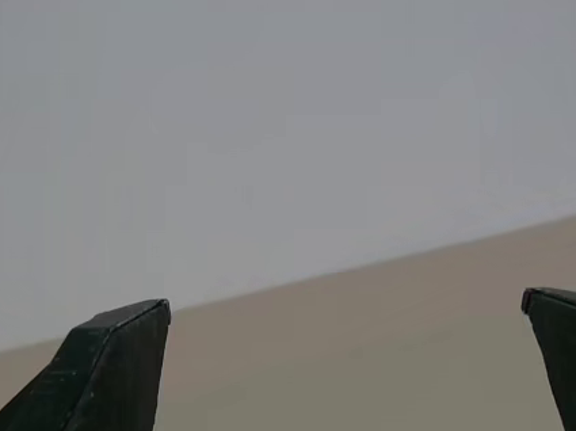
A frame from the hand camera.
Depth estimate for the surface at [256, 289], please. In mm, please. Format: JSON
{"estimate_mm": 654}

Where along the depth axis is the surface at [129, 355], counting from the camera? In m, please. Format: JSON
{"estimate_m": 0.08}

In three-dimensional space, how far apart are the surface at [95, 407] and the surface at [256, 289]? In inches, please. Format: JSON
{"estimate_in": 23}

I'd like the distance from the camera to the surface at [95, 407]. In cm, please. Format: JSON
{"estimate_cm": 7}

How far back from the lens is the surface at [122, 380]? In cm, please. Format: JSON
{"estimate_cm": 8}

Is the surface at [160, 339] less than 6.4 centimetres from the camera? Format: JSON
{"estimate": false}

